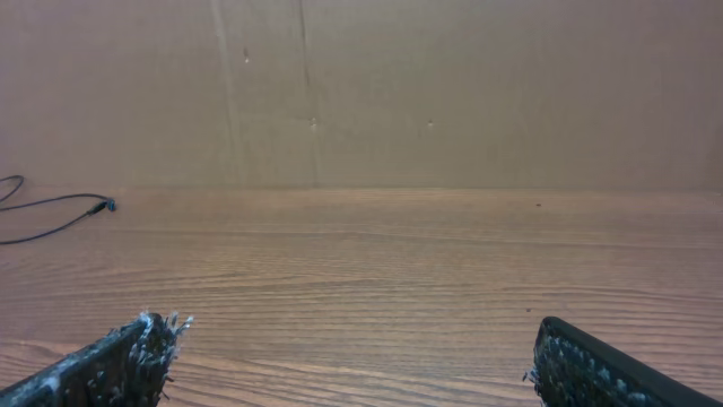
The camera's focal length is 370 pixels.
<question>From the surface at <637, 193>, how far is the surface at <26, 251> (cm)?</question>
<answer>91</answer>
<question>From the surface at <229, 287>, how far is the surface at <637, 97> (cm)?</question>
<answer>61</answer>
<question>From the surface at <293, 384>, how far is the surface at <202, 58> (cm)?</question>
<answer>53</answer>
<question>So is the surface at <293, 384> further from the camera than 10cm, would you say? (yes/no)</question>
<answer>Yes.</answer>
<question>Can you tell if the surface at <401, 317> is closer to the camera than the surface at <637, 193>? (yes/no)</question>
<answer>Yes.</answer>
<question>Which one is less deep in the scene, the surface at <229, 287> or the surface at <26, 251>?</question>
<answer>surface at <229, 287></answer>
